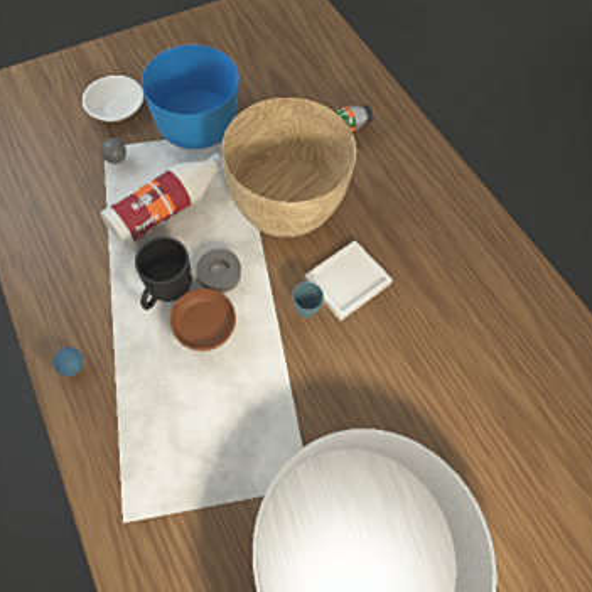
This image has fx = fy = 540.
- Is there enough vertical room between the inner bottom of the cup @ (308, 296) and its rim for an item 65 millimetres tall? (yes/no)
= no
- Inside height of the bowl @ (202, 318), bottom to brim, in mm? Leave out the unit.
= 21
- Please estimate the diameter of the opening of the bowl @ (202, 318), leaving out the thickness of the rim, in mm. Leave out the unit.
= 91
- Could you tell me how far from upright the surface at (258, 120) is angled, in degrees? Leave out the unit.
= 3
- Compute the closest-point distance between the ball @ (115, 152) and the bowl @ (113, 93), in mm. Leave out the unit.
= 42
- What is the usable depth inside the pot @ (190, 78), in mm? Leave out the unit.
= 92
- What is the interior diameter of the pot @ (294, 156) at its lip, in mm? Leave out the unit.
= 192
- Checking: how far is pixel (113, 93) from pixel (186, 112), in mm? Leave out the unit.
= 142
